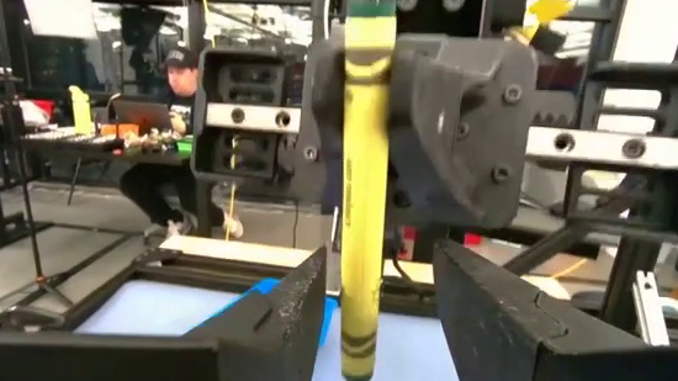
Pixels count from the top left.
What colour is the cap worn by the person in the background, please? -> Black or dark
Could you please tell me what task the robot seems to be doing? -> Handling a crayon
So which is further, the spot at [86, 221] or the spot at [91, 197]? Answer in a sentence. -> Comparing the spot at [86, 221] with the spot at [91, 197], the object at greater depth is the spot at [91, 197].
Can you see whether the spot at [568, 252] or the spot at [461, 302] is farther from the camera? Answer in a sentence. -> Of the spot at [568, 252] and the spot at [461, 302], the camera is farther from the spot at [568, 252].
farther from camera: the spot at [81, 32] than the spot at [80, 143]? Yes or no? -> yes
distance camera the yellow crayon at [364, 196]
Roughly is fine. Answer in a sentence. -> From the viewpoint of this photo, the yellow crayon at [364, 196] is 8 cm away.
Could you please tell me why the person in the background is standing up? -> The person in the background is actually sitting, not standing.
